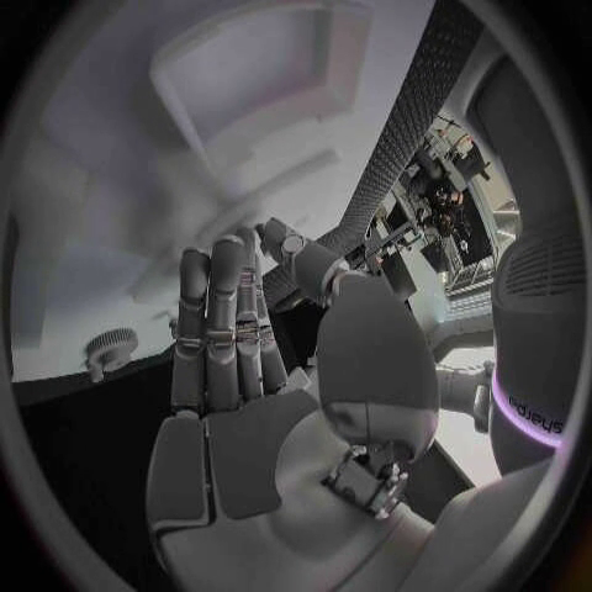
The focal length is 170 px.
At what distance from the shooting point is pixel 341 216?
0.24 metres

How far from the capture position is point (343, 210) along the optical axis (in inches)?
8.60

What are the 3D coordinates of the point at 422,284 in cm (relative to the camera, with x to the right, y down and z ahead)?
(253.2, -16.9, 261.0)

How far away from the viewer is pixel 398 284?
3.790ft

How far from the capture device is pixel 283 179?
10.0 cm

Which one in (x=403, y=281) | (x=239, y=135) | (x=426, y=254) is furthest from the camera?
(x=426, y=254)

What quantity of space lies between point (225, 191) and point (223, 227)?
26mm

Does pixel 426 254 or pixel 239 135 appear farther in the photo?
pixel 426 254

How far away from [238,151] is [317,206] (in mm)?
111

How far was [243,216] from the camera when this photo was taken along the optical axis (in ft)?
0.36

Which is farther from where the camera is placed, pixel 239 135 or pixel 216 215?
pixel 216 215

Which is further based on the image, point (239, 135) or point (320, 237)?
point (320, 237)

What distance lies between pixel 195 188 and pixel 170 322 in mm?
133

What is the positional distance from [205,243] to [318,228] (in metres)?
0.16

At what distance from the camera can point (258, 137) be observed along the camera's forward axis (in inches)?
2.57

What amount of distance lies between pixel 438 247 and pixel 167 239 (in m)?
3.34

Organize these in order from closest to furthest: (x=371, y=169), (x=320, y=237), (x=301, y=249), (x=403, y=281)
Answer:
(x=301, y=249) → (x=371, y=169) → (x=320, y=237) → (x=403, y=281)

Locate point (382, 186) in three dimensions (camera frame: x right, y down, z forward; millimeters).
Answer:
(153, -146, 229)

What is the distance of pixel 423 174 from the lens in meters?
1.50

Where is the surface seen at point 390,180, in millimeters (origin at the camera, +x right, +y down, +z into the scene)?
(165, -154, 223)

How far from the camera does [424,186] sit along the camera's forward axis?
5.103 ft

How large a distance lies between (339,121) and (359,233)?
0.40 m

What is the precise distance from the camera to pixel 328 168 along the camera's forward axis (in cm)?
11.5
